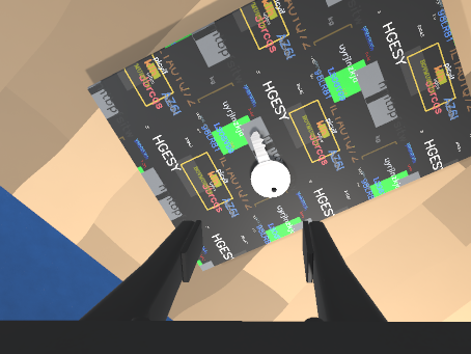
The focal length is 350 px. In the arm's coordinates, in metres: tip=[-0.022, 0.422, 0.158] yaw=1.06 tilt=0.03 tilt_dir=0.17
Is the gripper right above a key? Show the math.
Key: pixel (268, 171)
Going straight down, the gripper lands at: (261, 151)
Error right in the picture ≈ 0.005 m
Error up in the picture ≈ -0.015 m
Picture right, in the arm's axes = (cos(yaw), sin(yaw)) = (cos(1.06), sin(1.06)) = (0.489, 0.872)
Picture up, in the arm's axes = (-sin(yaw), cos(yaw)) = (-0.872, 0.489)
Move = error right × picture right + error up × picture up = 0.005 × (0.489, 0.872) + (-0.015) × (-0.872, 0.489) = (0.016, -0.003) m
New position = tip + move = (-0.022, 0.422) + (0.016, -0.003) = (-0.006, 0.419) m
Distance to move = √(0.016² + (-0.003)²) = 0.016 m
Lined up (within 0.02 m)? 0.016 < 0.02, so yes
